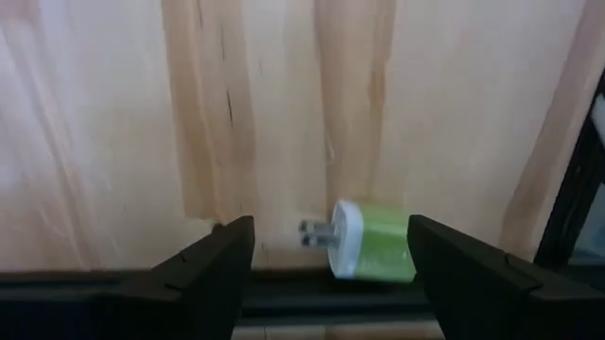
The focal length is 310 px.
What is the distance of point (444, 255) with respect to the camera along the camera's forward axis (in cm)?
8.4

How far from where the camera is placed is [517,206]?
0.15 meters

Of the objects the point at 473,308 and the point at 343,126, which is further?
the point at 343,126

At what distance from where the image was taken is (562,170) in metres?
0.15

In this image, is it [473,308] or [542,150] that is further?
[542,150]

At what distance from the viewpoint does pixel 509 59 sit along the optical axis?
0.421 ft

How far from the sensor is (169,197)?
13.8cm

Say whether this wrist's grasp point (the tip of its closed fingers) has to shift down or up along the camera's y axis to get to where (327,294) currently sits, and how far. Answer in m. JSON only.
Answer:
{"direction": "down", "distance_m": 0.040}

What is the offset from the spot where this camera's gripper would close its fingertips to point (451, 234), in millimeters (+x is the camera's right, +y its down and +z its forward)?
(32, -1, -22)

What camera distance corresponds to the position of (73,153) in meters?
0.13

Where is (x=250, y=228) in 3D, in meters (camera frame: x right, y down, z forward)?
(-0.018, 0.018, 0.099)

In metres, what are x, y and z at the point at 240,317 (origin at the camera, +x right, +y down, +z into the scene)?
(-0.031, 0.070, 0.147)

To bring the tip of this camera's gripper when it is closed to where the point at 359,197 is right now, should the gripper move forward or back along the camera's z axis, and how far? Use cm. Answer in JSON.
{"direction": "forward", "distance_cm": 3.6}

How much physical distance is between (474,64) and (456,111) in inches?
0.80

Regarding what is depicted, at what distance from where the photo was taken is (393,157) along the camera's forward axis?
5.51 inches

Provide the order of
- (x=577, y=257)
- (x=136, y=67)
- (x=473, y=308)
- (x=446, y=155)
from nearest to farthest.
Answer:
(x=473, y=308)
(x=136, y=67)
(x=446, y=155)
(x=577, y=257)

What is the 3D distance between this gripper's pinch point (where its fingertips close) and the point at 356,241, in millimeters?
24

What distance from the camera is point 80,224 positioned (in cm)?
14.0

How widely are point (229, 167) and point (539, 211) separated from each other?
0.517 feet

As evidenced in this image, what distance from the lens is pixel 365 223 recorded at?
128 millimetres

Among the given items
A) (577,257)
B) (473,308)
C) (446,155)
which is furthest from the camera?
(577,257)

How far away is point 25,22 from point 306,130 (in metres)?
0.11

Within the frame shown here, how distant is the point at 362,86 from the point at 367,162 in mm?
34

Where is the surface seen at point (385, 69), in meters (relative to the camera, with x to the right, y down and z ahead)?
(0.033, -0.043, 0.126)

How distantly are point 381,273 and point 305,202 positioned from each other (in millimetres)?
46

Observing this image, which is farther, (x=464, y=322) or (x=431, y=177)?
(x=431, y=177)

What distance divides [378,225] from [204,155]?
80 mm
